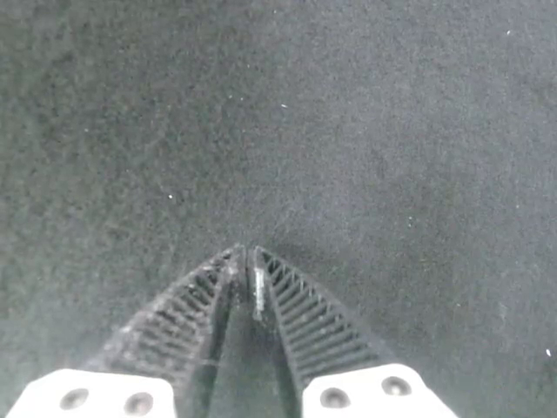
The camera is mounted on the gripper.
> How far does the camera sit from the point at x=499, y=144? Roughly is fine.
17 cm
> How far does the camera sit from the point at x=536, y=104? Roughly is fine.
18 cm
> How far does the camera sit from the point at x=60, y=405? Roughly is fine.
7 cm
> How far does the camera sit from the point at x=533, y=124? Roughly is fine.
17 cm
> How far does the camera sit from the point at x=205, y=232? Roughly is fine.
14 cm
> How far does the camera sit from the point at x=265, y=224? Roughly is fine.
15 cm
